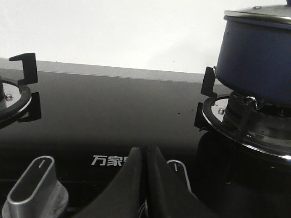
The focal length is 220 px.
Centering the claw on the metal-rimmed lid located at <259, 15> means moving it 12.1 cm right and 7.2 cm up.
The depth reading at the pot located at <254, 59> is 25.2 cm.
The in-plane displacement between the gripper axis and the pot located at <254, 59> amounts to 12.4 cm right and 2.6 cm up.
